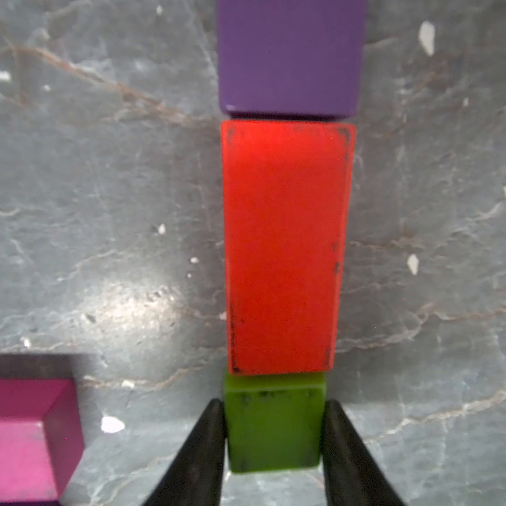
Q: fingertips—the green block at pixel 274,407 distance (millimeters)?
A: 16mm
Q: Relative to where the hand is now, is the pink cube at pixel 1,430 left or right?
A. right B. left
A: B. left
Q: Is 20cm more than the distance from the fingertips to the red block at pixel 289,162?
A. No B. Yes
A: B. Yes
